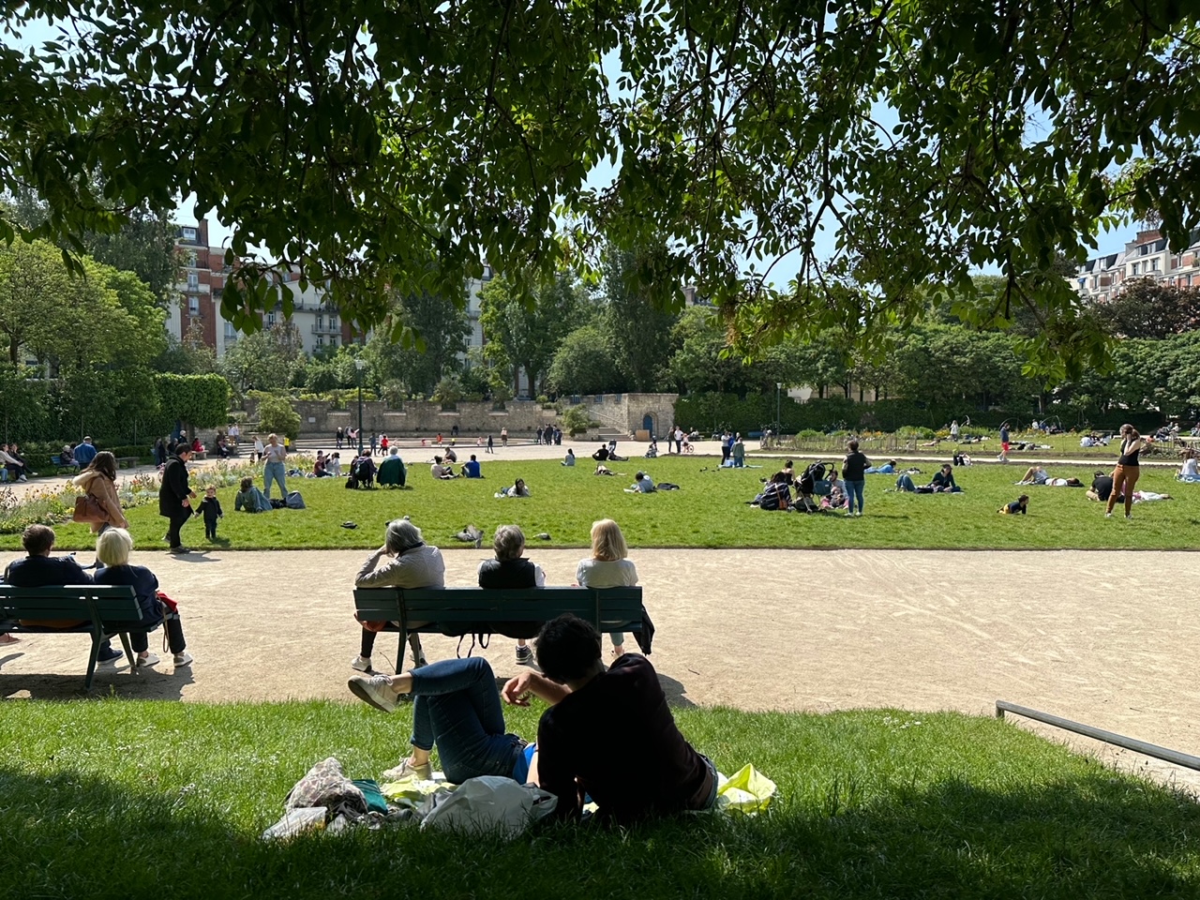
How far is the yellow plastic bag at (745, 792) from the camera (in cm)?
397.7
